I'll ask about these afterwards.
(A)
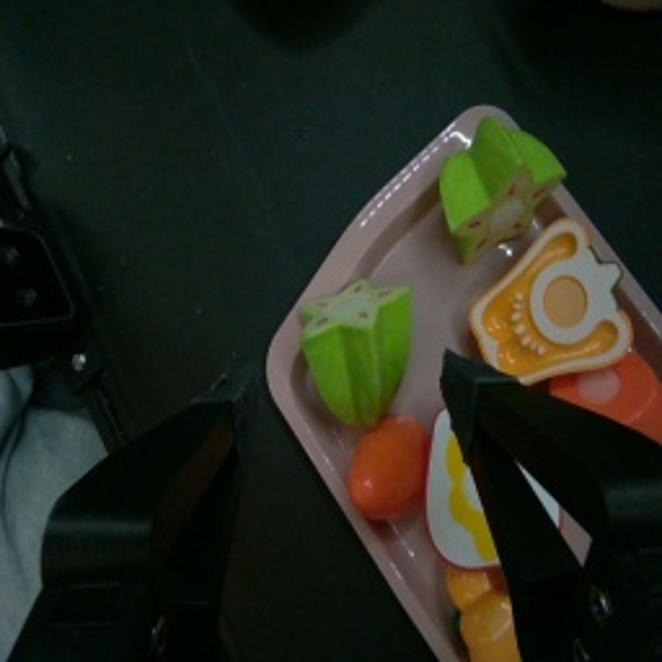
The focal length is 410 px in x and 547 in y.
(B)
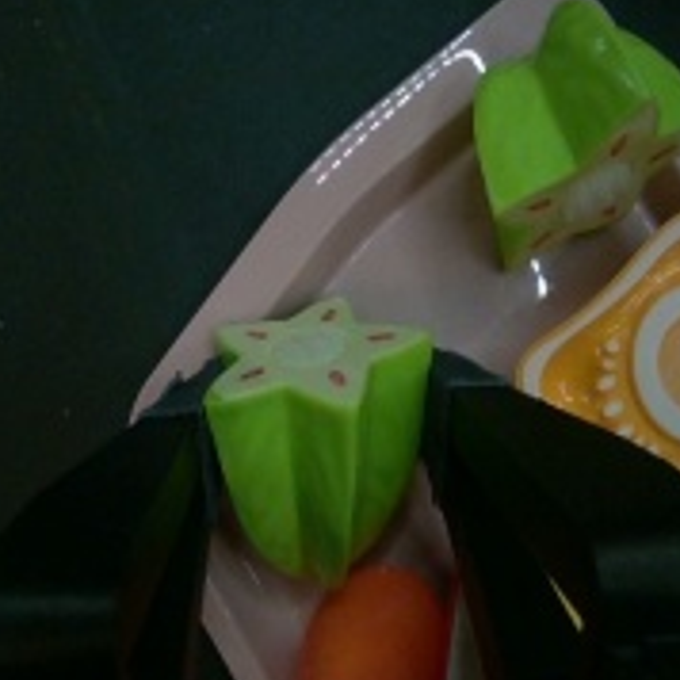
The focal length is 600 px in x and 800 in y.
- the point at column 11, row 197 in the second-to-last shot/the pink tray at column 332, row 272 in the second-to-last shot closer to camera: the pink tray at column 332, row 272 in the second-to-last shot
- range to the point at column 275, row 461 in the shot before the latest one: 201 millimeters
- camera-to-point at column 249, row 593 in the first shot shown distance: 197 millimeters
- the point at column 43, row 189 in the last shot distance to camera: 152 millimeters
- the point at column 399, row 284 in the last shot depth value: 150 millimeters
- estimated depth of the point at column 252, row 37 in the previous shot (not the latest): 219 millimeters
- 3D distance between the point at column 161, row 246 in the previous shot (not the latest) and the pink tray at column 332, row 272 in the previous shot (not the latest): 95 millimeters
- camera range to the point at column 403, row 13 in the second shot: 159 millimeters
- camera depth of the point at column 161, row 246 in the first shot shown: 215 millimeters
